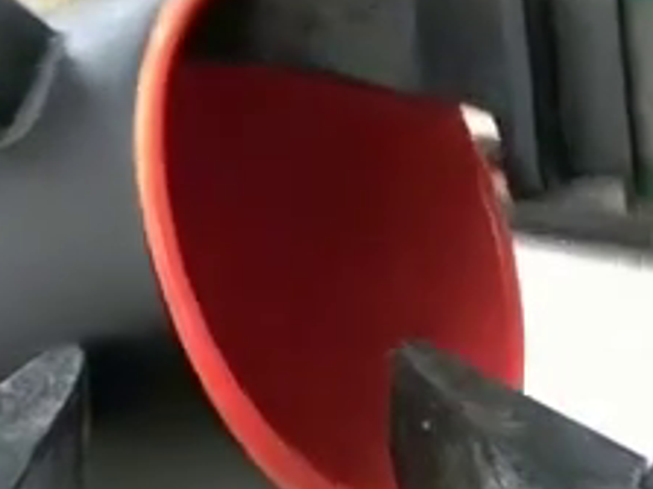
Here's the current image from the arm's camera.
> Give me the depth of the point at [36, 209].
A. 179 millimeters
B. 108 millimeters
B
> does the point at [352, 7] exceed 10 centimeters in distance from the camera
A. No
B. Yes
B
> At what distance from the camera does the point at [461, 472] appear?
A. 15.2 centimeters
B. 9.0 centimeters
B
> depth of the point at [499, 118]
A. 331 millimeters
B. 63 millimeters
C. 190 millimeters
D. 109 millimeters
D
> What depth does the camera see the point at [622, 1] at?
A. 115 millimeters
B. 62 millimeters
A
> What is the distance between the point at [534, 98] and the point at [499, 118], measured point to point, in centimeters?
0.4 centimeters
